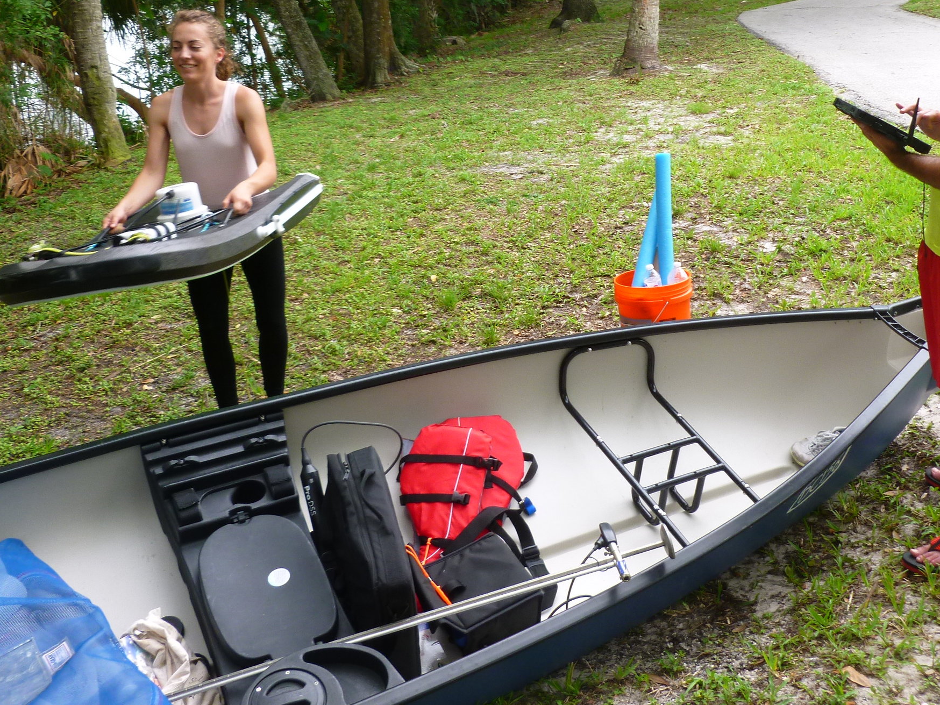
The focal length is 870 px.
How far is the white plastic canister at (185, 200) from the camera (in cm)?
327.1
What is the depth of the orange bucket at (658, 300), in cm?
418.0
